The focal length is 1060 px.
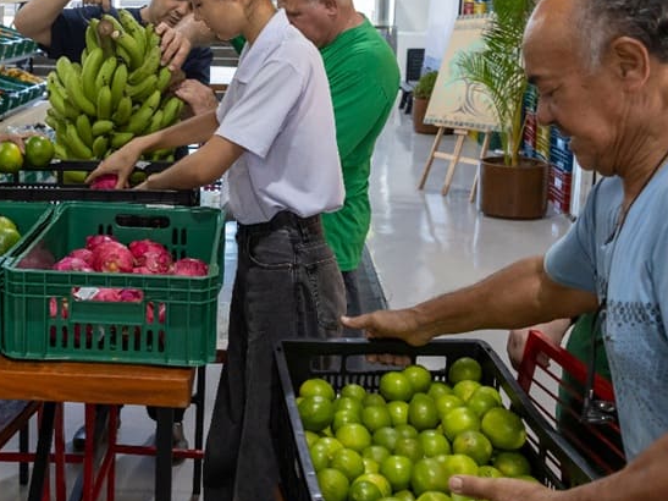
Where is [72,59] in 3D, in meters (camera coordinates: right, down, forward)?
(-1.30, -0.95, 5.14)

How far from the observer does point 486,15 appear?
10163 millimetres

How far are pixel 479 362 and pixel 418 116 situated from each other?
38.7 ft

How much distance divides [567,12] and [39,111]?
7572 millimetres

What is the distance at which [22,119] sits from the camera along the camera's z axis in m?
8.36

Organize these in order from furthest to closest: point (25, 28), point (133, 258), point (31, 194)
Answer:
point (25, 28), point (31, 194), point (133, 258)

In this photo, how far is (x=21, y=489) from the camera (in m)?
3.81

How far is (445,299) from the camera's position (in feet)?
7.18

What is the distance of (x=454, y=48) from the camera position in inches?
399

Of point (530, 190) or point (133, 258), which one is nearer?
point (133, 258)

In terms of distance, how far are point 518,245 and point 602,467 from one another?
20.0 ft

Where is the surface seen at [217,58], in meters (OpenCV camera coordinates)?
(-2.12, -3.52, 19.20)

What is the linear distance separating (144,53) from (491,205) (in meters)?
5.54

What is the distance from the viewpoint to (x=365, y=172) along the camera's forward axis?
3533 mm

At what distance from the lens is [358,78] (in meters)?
3.45

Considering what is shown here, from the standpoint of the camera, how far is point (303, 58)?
2.63 metres

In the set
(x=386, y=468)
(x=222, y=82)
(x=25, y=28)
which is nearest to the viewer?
(x=386, y=468)

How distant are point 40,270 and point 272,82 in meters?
0.83

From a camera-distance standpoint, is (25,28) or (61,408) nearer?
(61,408)

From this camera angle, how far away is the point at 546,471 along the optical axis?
192 centimetres

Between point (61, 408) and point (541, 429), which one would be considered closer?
point (541, 429)

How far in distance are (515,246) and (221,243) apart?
564 cm

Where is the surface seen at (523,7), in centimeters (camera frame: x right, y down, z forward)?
(148, -192, 857)
